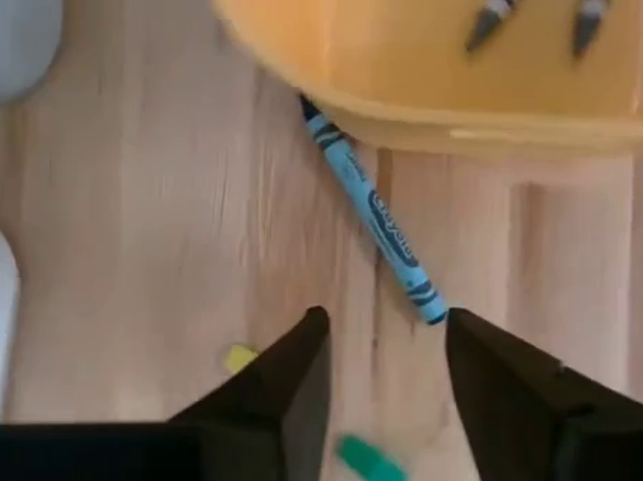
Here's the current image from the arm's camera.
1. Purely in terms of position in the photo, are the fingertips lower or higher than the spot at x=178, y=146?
lower
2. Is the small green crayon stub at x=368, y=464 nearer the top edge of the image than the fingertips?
no
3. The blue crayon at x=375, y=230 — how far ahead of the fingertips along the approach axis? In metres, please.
0.046
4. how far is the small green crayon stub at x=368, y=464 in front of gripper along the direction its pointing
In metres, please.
0.022
